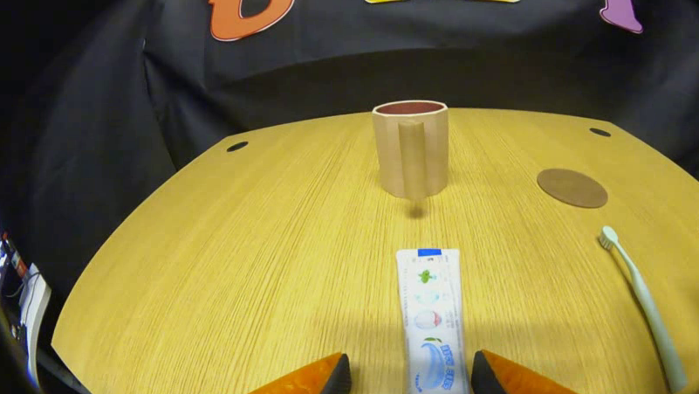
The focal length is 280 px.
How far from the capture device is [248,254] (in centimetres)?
24.3

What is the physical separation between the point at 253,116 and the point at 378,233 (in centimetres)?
59.4

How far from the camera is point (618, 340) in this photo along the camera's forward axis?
91 mm

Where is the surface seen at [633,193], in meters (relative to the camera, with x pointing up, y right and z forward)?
(0.030, 0.354, 0.219)

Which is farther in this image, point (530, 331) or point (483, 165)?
point (483, 165)

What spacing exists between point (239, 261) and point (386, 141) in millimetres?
180

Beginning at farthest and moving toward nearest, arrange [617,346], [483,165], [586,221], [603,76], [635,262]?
[603,76], [483,165], [586,221], [635,262], [617,346]

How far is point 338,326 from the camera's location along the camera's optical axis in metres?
0.16

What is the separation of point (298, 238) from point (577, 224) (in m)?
0.26

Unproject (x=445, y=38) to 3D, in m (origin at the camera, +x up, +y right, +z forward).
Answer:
(0.394, 0.170, 0.482)

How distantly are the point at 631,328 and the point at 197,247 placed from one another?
0.40m

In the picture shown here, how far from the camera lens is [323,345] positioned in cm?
14.9

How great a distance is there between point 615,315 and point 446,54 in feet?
1.95

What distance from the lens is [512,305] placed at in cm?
14.3

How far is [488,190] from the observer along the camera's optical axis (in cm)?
26.7

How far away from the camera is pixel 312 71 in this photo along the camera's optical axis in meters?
0.59

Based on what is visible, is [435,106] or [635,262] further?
[435,106]

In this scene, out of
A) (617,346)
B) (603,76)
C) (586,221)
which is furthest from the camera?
(603,76)

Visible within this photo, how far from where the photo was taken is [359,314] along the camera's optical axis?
6.51 inches

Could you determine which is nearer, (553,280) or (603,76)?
(553,280)

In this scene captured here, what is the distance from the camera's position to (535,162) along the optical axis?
0.31m

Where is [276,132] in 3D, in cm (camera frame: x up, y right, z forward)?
(17.1, -17.2, 61.6)

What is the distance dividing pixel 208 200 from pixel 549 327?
42.2 cm
